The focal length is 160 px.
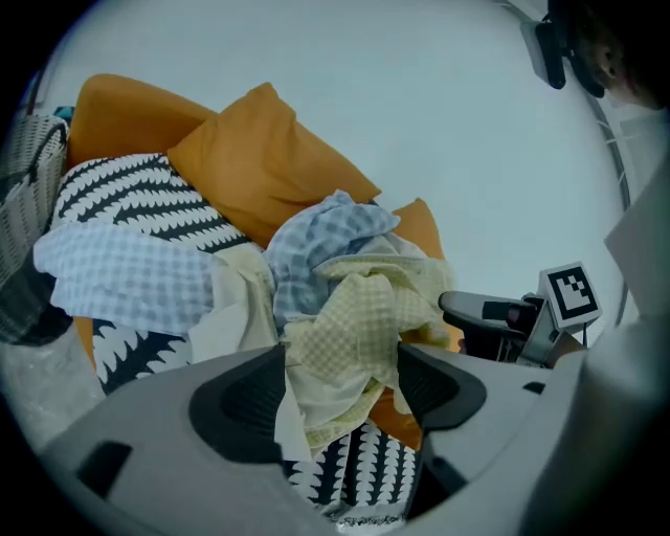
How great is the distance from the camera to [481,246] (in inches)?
20.49

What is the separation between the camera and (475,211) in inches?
19.34

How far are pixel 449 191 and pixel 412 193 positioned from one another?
0.486 ft

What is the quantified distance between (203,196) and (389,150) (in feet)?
1.986

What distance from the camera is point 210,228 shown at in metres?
0.256

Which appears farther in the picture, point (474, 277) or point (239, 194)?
point (474, 277)

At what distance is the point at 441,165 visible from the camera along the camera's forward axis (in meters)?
0.473

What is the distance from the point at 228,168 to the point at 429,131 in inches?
26.71

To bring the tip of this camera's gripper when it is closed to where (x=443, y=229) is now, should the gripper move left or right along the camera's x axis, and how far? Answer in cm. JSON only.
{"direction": "right", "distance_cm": 39.1}

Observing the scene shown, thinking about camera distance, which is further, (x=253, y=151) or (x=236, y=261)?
(x=253, y=151)

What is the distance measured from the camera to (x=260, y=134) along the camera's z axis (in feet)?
0.938

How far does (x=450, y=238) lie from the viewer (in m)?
0.540

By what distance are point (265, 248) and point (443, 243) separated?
0.615 metres

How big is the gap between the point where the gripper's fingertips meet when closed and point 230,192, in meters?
0.366

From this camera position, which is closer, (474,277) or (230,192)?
(230,192)

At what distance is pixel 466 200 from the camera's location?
48.8 centimetres

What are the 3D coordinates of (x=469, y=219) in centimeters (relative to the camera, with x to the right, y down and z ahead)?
(51.0, -19.3, 50.5)

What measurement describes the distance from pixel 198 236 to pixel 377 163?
589mm

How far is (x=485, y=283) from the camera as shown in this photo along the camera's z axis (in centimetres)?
55.3

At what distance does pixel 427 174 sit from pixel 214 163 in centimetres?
65.7

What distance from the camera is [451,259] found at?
0.560 m

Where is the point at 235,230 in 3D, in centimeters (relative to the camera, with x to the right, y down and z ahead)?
(-23.0, -8.3, 30.6)

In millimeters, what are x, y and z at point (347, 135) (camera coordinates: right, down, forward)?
(28, -508, 500)

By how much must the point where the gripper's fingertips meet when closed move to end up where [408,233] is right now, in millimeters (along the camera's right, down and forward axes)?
(162, -138, 257)

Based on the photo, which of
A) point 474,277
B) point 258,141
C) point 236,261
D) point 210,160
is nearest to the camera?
point 236,261

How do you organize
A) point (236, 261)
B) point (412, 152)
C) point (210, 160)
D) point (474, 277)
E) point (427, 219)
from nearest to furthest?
point (236, 261) → point (210, 160) → point (427, 219) → point (412, 152) → point (474, 277)
